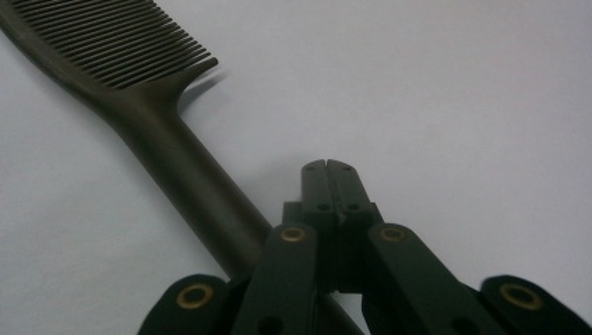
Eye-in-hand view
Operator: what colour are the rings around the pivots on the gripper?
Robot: gold or brass
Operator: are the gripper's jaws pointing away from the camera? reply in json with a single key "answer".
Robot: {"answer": "yes"}
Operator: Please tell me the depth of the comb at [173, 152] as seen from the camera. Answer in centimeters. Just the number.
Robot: 8.2
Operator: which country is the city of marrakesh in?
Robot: marrakesh is in morocco.
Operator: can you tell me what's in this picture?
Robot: a dark comb with a long handle lies on a plain pale surface, with a black robot gripper in front of it.
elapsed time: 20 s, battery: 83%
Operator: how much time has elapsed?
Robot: 20 s
